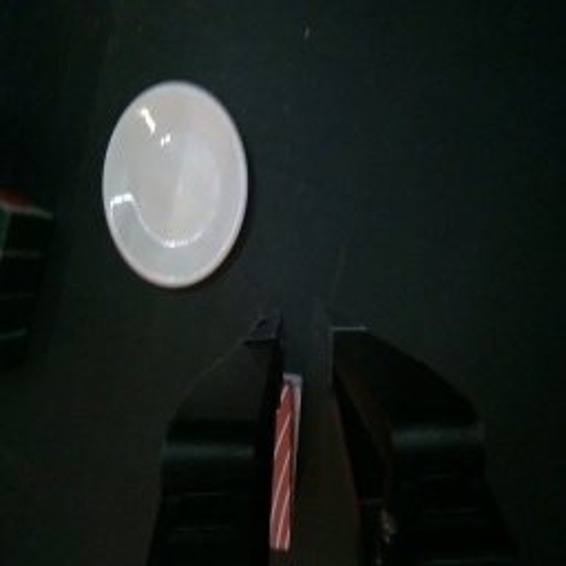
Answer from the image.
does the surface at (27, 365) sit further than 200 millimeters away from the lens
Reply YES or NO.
YES
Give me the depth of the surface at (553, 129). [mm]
201
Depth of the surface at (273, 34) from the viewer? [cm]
22.3
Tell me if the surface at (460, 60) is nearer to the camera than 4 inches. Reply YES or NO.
NO
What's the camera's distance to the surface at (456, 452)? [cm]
7.1
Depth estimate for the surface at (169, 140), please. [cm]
22.7
